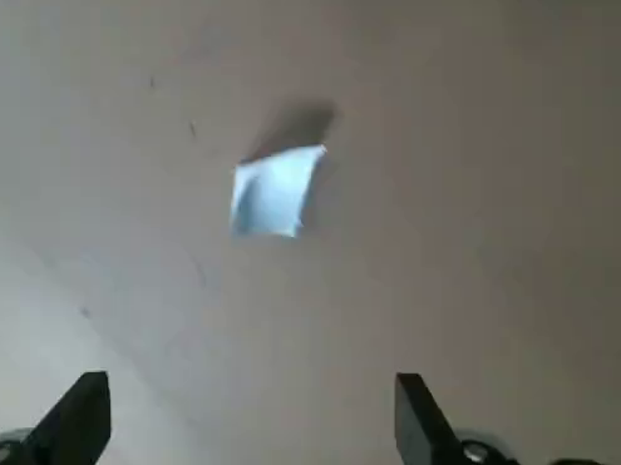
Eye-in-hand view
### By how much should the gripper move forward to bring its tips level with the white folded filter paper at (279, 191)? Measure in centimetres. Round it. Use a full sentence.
The fingertips would draw level with the white folded filter paper at (279, 191) after a forward move of 16 cm.

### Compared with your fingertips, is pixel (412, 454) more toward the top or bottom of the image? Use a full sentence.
Pixel (412, 454) is nearer the bottom of the image than the fingertips.

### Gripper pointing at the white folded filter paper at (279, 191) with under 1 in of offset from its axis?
no

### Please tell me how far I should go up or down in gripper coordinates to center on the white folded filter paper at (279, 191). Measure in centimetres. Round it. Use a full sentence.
The gripper's vertical error to the white folded filter paper at (279, 191), expressed in its own frame, is 5 cm up.

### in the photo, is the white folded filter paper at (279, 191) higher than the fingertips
Yes.

